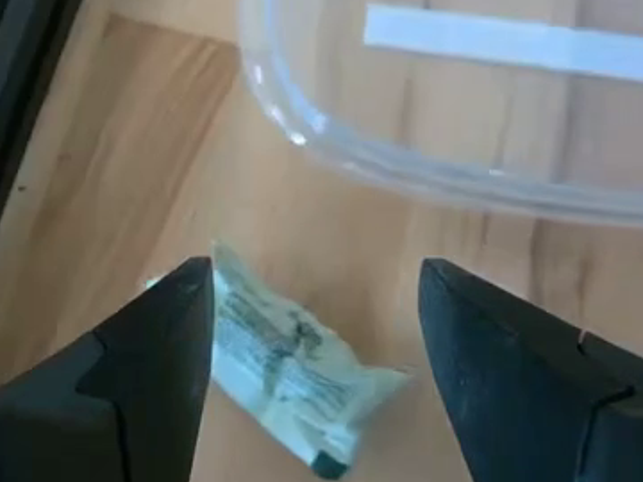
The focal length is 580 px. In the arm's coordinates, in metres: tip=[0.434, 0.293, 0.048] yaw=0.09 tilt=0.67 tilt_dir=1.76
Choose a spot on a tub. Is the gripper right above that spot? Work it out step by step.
Tub: pixel (529, 54)
Where the gripper would land: (318, 300)
Offset right in the picture ≈ 0.055 m
Offset up in the picture ≈ 0.060 m
Picture right, in the arm's axes = (cos(yaw), sin(yaw)) = (cos(0.09), sin(0.09)) = (0.996, 0.090)
Picture up, in the arm's axes = (-sin(yaw), cos(yaw)) = (-0.090, 0.996)
Move = offset right * picture right + offset up * picture up = 0.055 * (0.996, 0.090) + 0.060 * (-0.090, 0.996) = (0.049, 0.065) m
Target = tip + move = (0.434, 0.293) + (0.049, 0.065) = (0.483, 0.358) m
Distance to move = sqrt(0.049^2 + 0.065^2) = 0.081 m
Lined up (within 0.02 m)? 0.081 >= 0.02, so no
